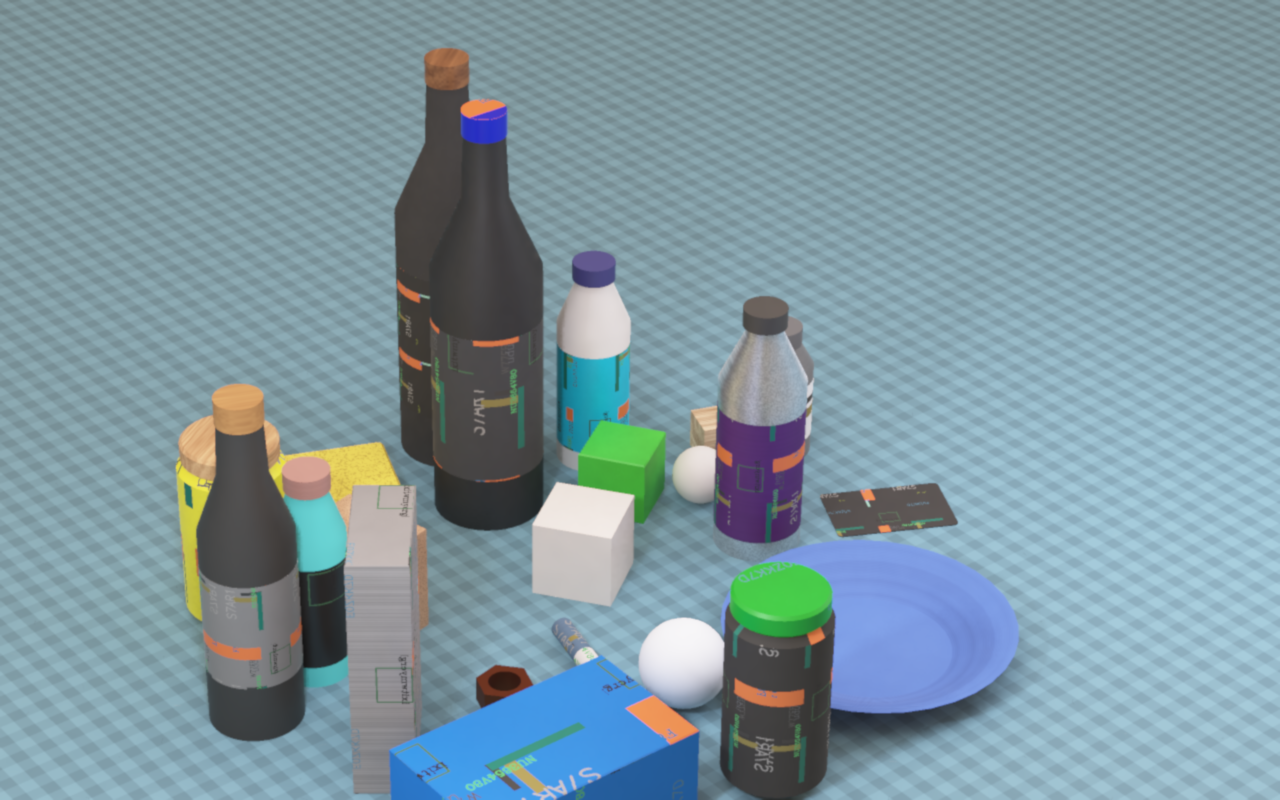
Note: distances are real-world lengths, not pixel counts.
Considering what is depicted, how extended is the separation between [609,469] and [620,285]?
13.11 inches

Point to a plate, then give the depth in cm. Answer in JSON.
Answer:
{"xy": [907, 625], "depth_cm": 199.8}

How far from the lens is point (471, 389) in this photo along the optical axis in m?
2.036

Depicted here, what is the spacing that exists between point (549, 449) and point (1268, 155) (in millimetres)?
771

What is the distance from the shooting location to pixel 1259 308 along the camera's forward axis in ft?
7.793

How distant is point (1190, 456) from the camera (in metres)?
2.189

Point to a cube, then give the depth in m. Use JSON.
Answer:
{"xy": [625, 464], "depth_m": 2.082}

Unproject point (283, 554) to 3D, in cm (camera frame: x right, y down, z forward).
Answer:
(-21.4, 9.3, 183.2)

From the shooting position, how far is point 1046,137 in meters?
2.626

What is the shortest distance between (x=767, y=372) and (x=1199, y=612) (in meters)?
0.329

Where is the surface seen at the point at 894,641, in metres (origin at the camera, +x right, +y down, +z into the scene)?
(0.165, 0.157, 1.983)

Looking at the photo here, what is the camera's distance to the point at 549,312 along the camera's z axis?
2.354 m

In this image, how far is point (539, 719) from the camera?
1810mm

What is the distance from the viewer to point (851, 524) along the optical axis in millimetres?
2106

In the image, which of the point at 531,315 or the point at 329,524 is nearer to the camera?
the point at 329,524

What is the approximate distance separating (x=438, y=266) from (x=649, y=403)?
0.929ft

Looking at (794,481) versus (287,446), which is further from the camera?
(287,446)

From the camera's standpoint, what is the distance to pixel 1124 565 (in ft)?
6.788

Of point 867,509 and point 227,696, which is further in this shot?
point 867,509
